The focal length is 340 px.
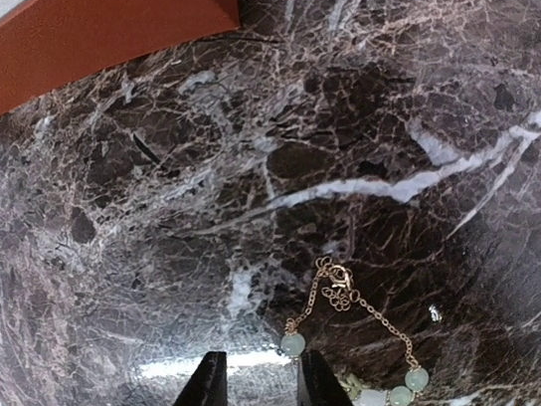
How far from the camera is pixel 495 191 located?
9.3 cm

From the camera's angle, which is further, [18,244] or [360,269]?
[18,244]

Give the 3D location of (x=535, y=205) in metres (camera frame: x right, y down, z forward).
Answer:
(0.087, 0.002, 0.089)

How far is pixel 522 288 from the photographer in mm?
92

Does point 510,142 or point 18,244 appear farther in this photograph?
point 18,244

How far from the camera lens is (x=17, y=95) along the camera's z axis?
126mm

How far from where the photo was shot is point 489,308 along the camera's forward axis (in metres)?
0.10

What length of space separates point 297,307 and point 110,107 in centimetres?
10.7

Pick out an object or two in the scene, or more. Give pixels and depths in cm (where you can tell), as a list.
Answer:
- thin gold bead chain (335, 287)
- red-brown box (101, 23): 8.7 cm

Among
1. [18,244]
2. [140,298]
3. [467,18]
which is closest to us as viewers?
[467,18]

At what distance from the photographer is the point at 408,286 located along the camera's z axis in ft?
0.34

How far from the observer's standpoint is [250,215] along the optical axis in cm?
11.4

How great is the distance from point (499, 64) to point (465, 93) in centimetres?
1.7

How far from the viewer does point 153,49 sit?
0.12 m

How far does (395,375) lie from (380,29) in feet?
0.39

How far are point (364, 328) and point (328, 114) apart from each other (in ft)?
0.23

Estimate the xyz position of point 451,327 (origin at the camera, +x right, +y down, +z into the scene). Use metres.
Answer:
(0.062, 0.042, 0.099)

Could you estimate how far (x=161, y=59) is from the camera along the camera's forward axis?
0.12m
